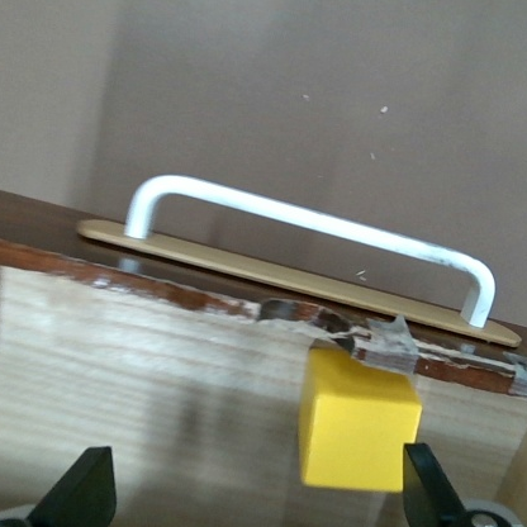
<question>Seen from the camera, does reaching the yellow block seen at (x=360, y=412) from its left put the hand between the handle seen at (x=479, y=302) and the yellow block seen at (x=360, y=412)? Format: JSON</question>
<answer>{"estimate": "no"}</answer>
<question>Which way does the yellow block seen at (x=360, y=412) slide in the picture if it's pulled toward the handle seen at (x=479, y=302), right or left? Format: JSON</question>
<answer>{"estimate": "right"}</answer>
<question>Trimming the picture strip by strip from its bottom, does the handle seen at (x=479, y=302) survive longer than the yellow block seen at (x=360, y=412)? Format: JSON</question>
<answer>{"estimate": "yes"}</answer>
<question>Reading the photo row by row from the top, which of the handle seen at (x=479, y=302) or the yellow block seen at (x=360, y=412) would you reach first? Format: JSON</question>
<answer>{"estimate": "the handle"}</answer>
